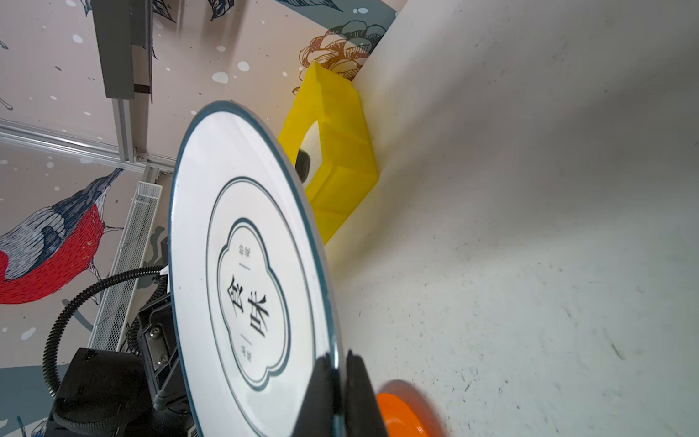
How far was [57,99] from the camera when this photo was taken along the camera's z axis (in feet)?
2.096

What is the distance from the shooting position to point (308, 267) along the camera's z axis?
0.094 m

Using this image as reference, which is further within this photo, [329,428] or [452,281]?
[452,281]

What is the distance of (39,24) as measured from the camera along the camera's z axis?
0.499m

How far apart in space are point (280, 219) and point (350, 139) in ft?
1.155

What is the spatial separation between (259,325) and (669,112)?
0.867ft

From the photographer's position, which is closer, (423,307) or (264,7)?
(423,307)

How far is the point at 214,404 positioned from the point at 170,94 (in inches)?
26.36

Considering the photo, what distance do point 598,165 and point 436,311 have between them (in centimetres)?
18.7

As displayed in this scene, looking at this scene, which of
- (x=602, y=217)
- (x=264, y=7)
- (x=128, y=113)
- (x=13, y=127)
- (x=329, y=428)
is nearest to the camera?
(x=329, y=428)

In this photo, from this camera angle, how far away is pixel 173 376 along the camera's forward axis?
0.217 metres

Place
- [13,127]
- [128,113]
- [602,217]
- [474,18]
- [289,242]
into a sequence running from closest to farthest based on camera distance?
[289,242]
[602,217]
[474,18]
[128,113]
[13,127]

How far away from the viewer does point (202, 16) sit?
50.6 centimetres

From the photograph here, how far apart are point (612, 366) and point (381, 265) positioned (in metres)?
0.255

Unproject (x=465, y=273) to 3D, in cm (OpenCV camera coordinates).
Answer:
(11.1, 4.8, 30.4)

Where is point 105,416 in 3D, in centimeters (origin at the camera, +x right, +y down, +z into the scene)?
(-20.4, 15.4, 26.1)

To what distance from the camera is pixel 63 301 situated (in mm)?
667

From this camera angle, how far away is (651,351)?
18.6cm

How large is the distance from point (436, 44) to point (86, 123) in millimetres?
807

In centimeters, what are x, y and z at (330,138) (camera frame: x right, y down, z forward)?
(-2.7, -10.6, 42.1)

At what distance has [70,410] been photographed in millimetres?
251

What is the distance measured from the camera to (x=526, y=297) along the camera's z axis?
0.251 metres

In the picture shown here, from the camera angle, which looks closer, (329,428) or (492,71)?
(329,428)
